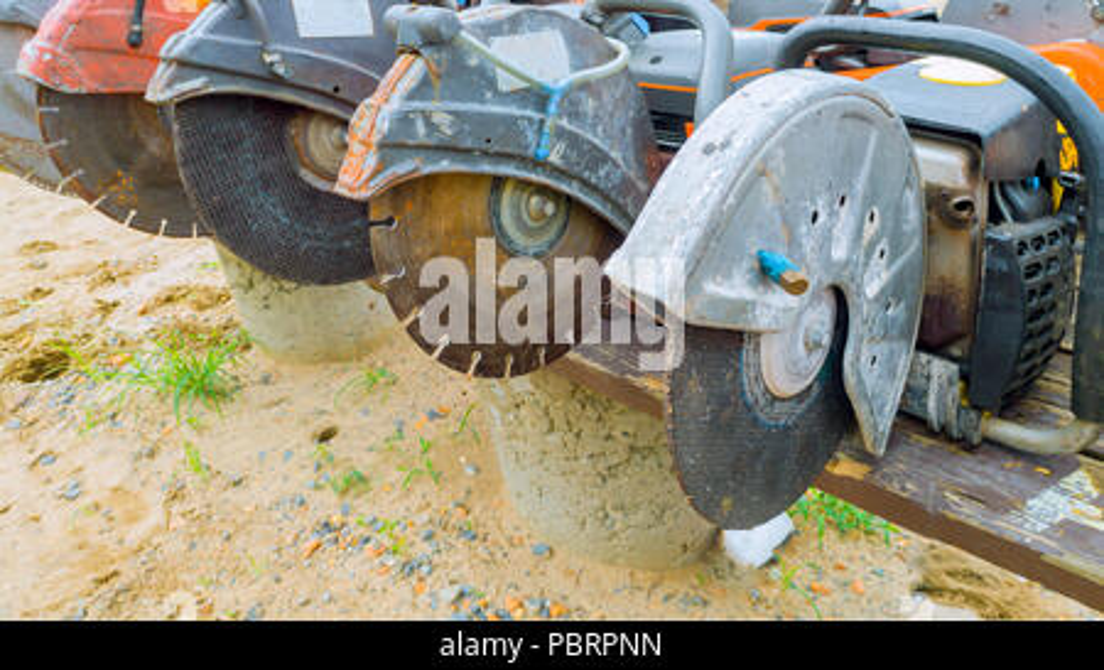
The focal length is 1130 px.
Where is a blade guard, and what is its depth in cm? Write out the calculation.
Pixel: (793, 229)
Edges: (705, 126), (906, 371)
Span in the image = √((906 - 705)² + (371 - 126)²) = 317 px
Physical span ≈ 34.2 cm
Distance = focal length · physical span / span in the image = 1130 · 34.2 / 317 = 121.9 cm
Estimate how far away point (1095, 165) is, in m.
1.258
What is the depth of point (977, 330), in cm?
141.0
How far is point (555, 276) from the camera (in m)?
1.463
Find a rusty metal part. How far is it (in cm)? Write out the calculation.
Pixel: (479, 263)
Edges: (371, 231), (599, 305)
Span in the image = √((599 - 371)² + (305 - 231)²) = 240 px
Physical span ≈ 29.9 cm
Distance = focal length · physical span / span in the image = 1130 · 29.9 / 240 = 140.8 cm
